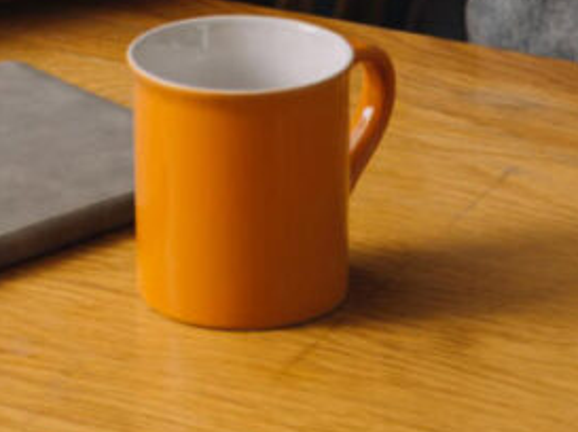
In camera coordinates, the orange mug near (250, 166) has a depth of 97 cm.
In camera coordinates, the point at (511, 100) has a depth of 117 cm.
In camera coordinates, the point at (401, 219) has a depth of 107 cm.
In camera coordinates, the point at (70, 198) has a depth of 106 cm.
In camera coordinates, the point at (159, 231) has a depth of 100 cm.
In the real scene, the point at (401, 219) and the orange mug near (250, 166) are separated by 12 cm, point to point.
